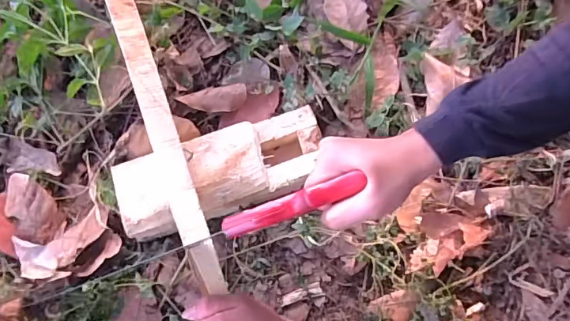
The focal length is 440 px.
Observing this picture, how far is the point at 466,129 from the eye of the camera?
363mm

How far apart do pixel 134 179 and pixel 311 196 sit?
26.5cm

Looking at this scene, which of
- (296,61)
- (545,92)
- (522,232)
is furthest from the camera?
(296,61)

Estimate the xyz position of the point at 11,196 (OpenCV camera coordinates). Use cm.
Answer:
(-36.2, 4.8, 58.7)

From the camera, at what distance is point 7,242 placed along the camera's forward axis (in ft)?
1.890

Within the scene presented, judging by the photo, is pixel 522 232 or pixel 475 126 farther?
pixel 522 232

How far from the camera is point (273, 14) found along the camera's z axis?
2.082 feet

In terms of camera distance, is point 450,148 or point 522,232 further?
point 522,232

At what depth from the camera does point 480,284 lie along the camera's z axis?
52.9 centimetres

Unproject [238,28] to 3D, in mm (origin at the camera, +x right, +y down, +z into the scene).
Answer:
(-65, -185, 624)

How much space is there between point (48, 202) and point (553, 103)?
587mm

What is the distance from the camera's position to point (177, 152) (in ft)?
1.674

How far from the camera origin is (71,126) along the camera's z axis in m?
0.639

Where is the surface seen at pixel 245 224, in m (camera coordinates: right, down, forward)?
(-0.036, 0.058, 0.398)

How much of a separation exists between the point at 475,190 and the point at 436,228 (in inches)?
2.73

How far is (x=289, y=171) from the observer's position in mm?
552

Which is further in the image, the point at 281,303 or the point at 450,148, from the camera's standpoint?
the point at 281,303

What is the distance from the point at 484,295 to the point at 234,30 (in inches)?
18.55

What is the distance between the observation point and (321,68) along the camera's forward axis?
622 mm

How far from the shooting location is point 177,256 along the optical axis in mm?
565

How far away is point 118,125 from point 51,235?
0.573 feet

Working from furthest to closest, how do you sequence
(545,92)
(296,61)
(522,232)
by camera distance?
(296,61) → (522,232) → (545,92)

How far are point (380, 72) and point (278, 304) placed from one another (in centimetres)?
34.0
